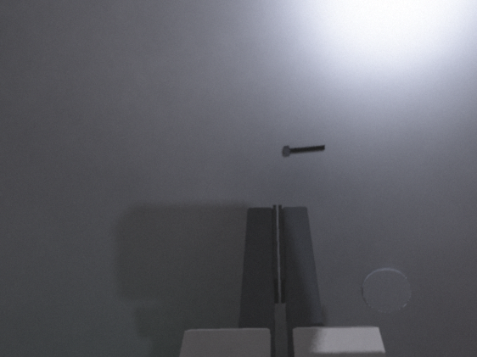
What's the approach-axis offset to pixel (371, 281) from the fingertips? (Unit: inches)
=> 1.3
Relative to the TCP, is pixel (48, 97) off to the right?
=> No.
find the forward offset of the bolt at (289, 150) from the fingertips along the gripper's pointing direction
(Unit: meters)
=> 0.060
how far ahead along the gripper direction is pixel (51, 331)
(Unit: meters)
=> 0.037
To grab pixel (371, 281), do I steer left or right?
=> right
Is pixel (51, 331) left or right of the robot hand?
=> left
